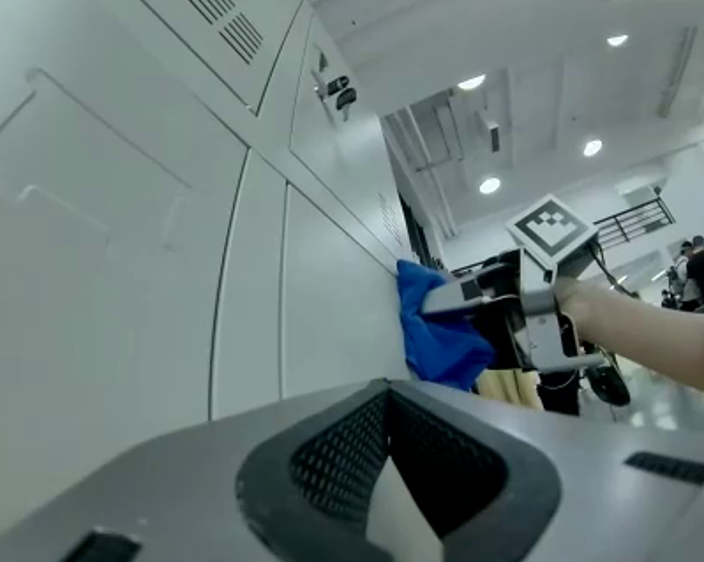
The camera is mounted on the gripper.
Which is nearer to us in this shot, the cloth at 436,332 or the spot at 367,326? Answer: When the cloth at 436,332 and the spot at 367,326 are compared by distance to the camera, the closer is the spot at 367,326.
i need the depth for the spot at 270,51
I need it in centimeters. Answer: In this image, the depth of the spot at 270,51 is roughly 17 cm.
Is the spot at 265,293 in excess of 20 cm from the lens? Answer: No
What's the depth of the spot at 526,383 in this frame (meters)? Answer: The distance between the lens and the spot at 526,383 is 1.00 m.
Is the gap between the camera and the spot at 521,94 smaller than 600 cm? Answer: Yes
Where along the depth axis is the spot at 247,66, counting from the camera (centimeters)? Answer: Relative to the camera, the spot at 247,66 sits at a depth of 14 cm.
